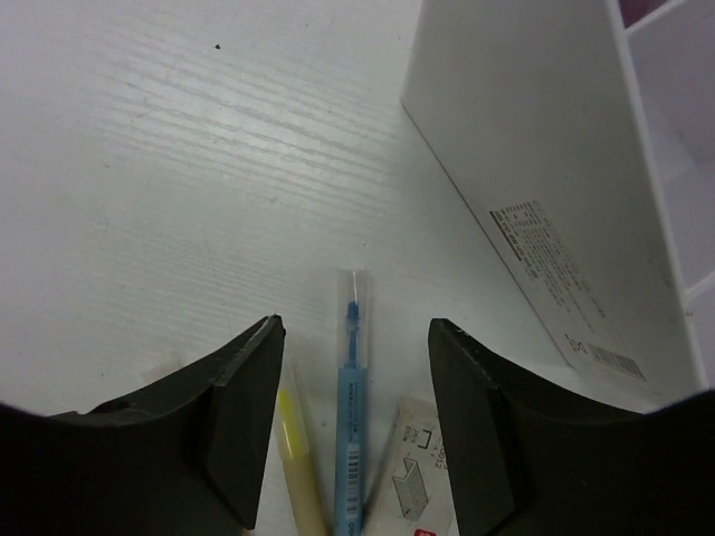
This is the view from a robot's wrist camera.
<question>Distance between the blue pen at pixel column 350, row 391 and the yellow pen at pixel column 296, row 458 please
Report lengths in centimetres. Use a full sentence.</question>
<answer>Measured point to point, the blue pen at pixel column 350, row 391 and the yellow pen at pixel column 296, row 458 are 3.4 cm apart.</answer>
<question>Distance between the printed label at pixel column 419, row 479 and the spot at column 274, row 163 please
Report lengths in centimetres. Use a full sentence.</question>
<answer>Measured point to point, the printed label at pixel column 419, row 479 and the spot at column 274, row 163 are 13.5 cm apart.</answer>
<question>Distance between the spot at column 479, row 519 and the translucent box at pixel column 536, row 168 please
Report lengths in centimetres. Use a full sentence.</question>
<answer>Measured point to point, the spot at column 479, row 519 and the translucent box at pixel column 536, row 168 are 8.3 cm apart.</answer>
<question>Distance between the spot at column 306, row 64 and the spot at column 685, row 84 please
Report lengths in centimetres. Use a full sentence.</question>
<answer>Measured point to point, the spot at column 306, row 64 and the spot at column 685, row 84 are 14.7 cm apart.</answer>
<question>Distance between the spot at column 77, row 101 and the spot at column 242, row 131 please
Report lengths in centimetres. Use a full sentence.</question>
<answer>Measured point to point, the spot at column 77, row 101 and the spot at column 242, row 131 are 6.9 cm apart.</answer>
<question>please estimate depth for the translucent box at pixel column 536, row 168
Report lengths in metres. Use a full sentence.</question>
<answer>Measured from the camera, the translucent box at pixel column 536, row 168 is 0.111 m away.</answer>
